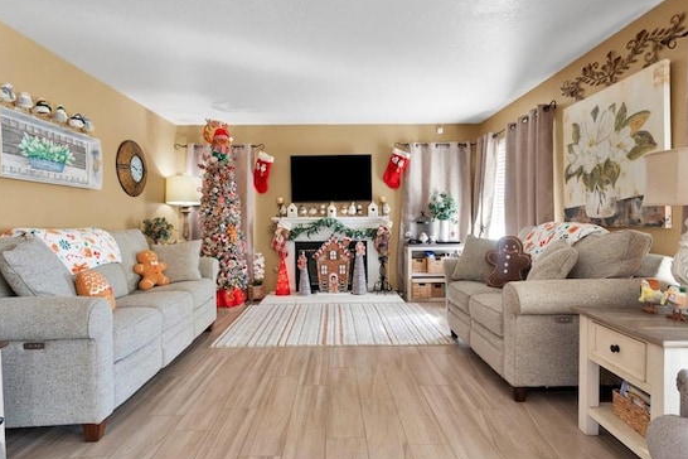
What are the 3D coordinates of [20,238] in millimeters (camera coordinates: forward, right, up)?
(2283, -2030, -59)

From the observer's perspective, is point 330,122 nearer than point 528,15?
No

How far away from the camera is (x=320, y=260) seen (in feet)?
17.6

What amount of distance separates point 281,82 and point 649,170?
311 cm

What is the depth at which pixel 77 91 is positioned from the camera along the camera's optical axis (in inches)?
130

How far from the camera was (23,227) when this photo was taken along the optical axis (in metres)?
2.69

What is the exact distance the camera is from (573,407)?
2.23 metres

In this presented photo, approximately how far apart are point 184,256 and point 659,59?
4.15 metres

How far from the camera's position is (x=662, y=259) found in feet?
7.81

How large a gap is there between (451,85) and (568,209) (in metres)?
1.71

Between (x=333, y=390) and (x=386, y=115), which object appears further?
(x=386, y=115)

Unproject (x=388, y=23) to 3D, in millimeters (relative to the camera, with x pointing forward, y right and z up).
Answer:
(2653, 319, 1476)

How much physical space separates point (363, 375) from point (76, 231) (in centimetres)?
249

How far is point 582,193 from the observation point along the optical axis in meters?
3.27

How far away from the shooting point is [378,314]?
438cm

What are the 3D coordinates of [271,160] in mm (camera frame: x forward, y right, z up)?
(5273, -1039, 985)

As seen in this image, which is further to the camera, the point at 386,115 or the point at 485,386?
the point at 386,115

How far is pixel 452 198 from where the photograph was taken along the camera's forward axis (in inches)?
215

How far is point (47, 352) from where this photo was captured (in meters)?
1.80

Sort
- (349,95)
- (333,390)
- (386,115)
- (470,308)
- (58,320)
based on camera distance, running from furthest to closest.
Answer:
(386,115), (349,95), (470,308), (333,390), (58,320)

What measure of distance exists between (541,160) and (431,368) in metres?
2.37

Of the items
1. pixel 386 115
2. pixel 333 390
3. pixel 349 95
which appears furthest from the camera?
pixel 386 115

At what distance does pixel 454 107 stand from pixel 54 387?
15.4ft
